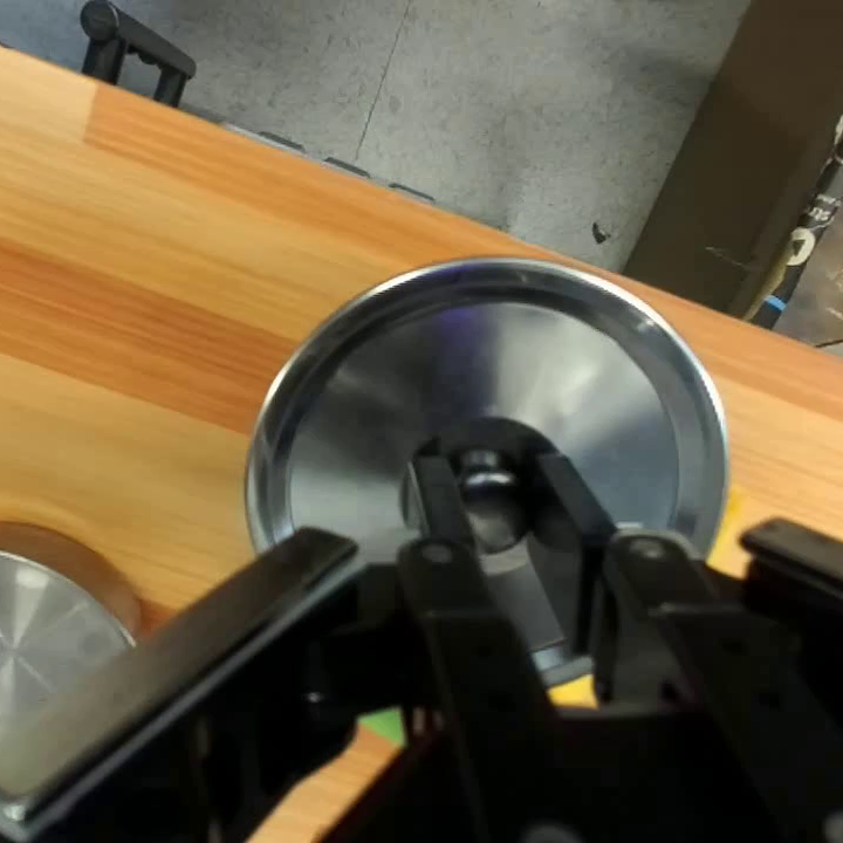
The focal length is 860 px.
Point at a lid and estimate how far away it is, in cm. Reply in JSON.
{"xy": [515, 341], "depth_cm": 17.2}
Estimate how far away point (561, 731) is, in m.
0.085
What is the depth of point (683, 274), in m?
0.652
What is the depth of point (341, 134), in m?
0.791
